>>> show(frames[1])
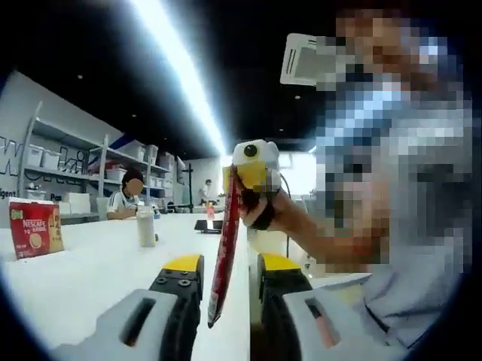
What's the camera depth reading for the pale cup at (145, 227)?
0.547 m, roughly.
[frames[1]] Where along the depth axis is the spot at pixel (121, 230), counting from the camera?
Looks like 0.771 m.
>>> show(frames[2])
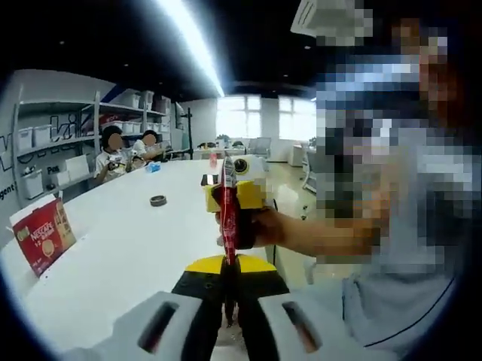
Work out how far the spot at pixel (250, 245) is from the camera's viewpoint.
The spot at pixel (250, 245) sits about 0.245 m away.
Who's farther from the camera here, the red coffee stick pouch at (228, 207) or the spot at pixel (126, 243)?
The more distant is the spot at pixel (126, 243).
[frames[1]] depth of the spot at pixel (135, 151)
I'd say 3.138 m.
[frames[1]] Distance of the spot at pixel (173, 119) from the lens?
I'd say 3.210 m.
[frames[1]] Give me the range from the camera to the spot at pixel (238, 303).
It's roughly 0.226 m from the lens.
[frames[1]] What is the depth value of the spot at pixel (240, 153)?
Looks like 0.273 m.
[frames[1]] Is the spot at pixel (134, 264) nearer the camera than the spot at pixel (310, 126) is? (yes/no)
Yes
